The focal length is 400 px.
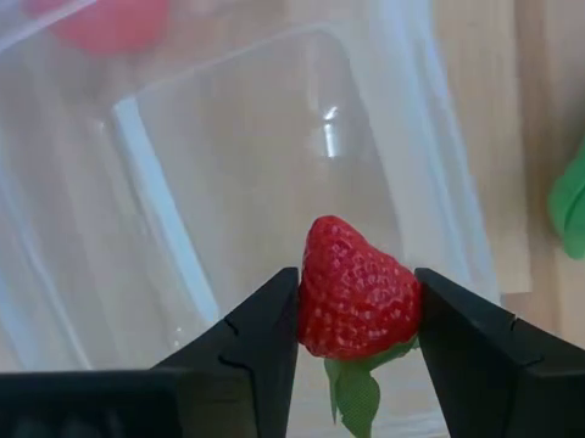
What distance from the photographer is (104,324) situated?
0.806ft

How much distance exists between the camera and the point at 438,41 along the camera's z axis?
16.9 centimetres

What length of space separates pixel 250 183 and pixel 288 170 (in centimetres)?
2.1

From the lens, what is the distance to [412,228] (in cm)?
19.3

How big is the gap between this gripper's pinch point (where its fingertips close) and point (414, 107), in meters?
0.105

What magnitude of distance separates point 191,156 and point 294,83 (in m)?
0.065

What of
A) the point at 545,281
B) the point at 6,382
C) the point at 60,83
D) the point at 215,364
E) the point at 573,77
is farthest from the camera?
the point at 60,83

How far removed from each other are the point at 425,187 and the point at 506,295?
6.8cm

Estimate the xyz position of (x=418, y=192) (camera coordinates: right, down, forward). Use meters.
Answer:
(0.061, -0.013, 0.187)

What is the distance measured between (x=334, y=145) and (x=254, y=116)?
0.042m

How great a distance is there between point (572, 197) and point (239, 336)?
156 millimetres

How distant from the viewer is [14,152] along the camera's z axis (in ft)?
0.760

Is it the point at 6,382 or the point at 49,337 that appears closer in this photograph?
the point at 6,382

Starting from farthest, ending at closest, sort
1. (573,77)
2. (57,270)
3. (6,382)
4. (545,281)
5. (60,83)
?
(57,270)
(60,83)
(545,281)
(573,77)
(6,382)

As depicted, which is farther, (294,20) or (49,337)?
(49,337)

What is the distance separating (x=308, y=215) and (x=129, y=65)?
0.115 m

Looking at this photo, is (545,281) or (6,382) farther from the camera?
(545,281)

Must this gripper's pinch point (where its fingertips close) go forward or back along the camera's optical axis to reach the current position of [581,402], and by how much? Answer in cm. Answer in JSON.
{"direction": "back", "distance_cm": 6.2}

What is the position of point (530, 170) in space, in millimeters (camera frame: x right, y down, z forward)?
(109, -22, 172)

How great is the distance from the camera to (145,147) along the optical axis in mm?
210

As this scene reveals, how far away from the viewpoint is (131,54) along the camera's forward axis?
20.1cm

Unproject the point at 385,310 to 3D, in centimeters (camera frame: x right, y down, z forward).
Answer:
(2.3, 2.2, 9.4)

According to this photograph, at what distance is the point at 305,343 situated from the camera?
0.097 metres

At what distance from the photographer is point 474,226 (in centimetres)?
18.5

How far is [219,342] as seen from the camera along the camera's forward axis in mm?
66

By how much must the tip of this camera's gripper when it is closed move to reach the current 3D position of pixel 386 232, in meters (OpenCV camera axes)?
(0.027, -0.012, 0.088)

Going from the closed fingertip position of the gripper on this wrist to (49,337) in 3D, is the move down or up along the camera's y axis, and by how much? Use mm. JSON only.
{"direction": "down", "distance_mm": 55}
